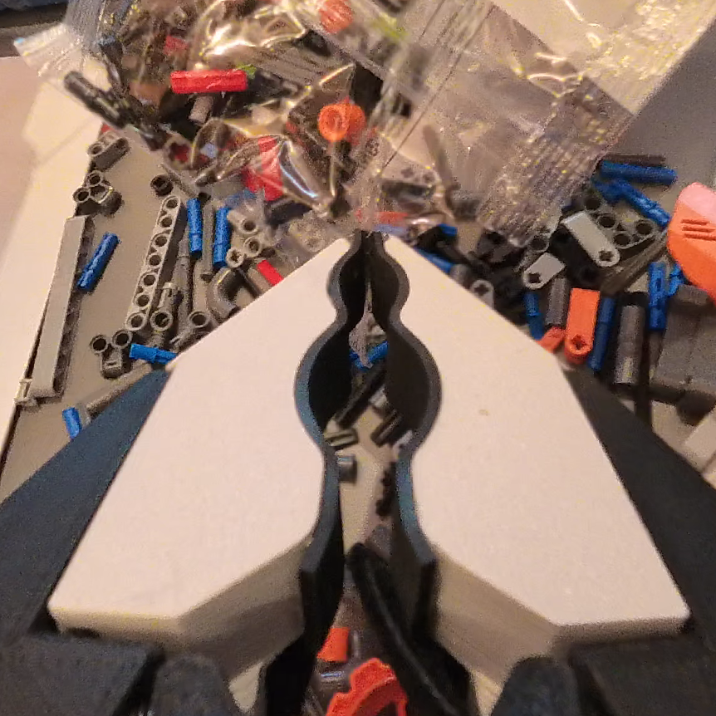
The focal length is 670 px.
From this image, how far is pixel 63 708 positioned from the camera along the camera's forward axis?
0.060m

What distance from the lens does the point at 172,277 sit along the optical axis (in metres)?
0.240

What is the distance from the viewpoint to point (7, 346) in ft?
0.783

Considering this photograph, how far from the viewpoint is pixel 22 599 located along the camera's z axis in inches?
2.69

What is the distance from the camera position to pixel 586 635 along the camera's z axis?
0.065 metres

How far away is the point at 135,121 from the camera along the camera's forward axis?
0.492 feet

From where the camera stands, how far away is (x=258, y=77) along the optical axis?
0.137 m

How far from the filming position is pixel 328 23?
12.8cm
